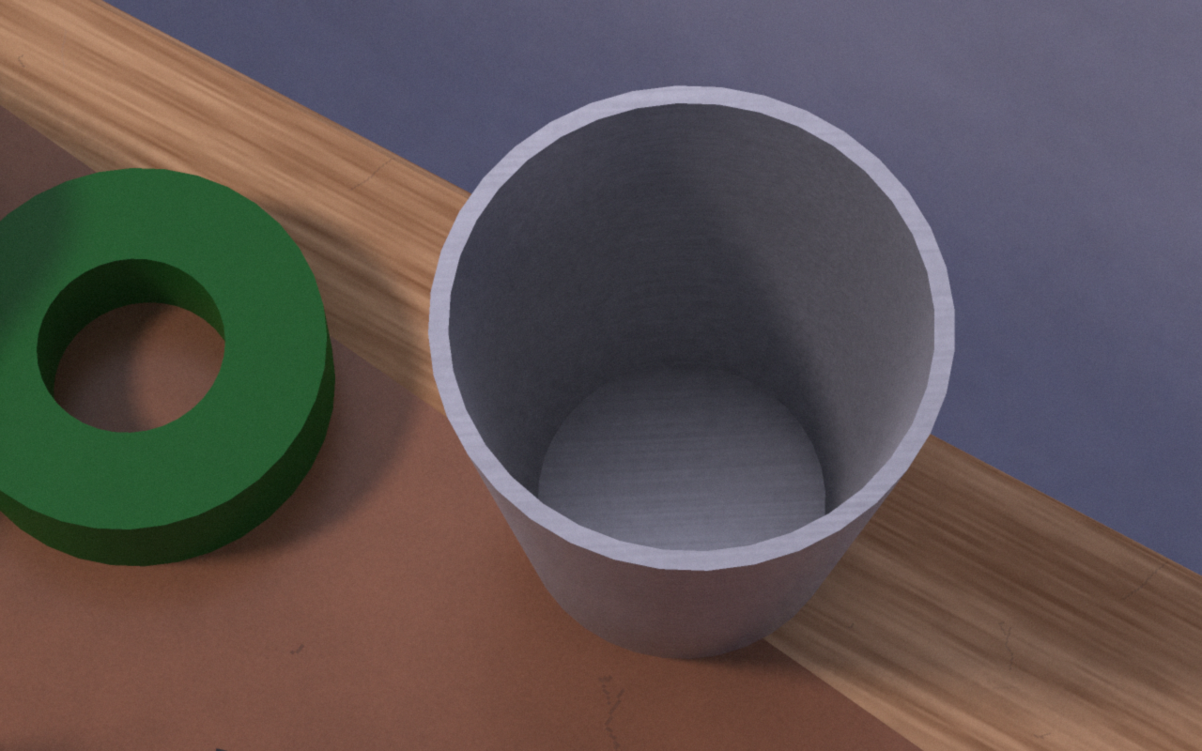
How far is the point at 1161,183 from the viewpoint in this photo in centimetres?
99.4

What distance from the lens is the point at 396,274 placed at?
0.596 m

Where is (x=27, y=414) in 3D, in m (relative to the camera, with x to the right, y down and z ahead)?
(-0.097, 0.007, 0.566)

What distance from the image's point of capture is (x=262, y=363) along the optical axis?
0.569 m

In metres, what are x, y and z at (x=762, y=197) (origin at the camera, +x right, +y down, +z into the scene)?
(0.026, -0.028, 0.536)

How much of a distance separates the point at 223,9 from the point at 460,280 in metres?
0.775

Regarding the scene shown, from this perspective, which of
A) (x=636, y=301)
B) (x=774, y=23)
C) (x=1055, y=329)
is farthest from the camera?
(x=1055, y=329)

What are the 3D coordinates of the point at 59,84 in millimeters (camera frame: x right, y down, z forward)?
(-98, -53, 611)

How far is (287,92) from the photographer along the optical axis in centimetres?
130.4

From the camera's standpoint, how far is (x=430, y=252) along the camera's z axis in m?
0.598

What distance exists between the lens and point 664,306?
568mm

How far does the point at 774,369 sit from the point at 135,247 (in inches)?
4.39

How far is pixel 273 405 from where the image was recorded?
56.6 centimetres

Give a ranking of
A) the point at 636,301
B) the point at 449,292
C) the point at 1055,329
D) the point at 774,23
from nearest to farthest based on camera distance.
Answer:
the point at 449,292, the point at 636,301, the point at 774,23, the point at 1055,329

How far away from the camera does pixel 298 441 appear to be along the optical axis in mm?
567

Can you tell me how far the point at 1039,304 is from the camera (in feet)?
3.641

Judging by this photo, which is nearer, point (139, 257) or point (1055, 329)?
point (139, 257)

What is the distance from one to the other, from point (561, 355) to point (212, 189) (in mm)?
69

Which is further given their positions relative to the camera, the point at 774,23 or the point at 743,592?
the point at 774,23

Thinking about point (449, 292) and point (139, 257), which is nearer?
point (449, 292)

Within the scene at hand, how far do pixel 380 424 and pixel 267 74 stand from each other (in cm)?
73.0

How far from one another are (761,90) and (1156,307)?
144 millimetres

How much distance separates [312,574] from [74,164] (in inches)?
3.54
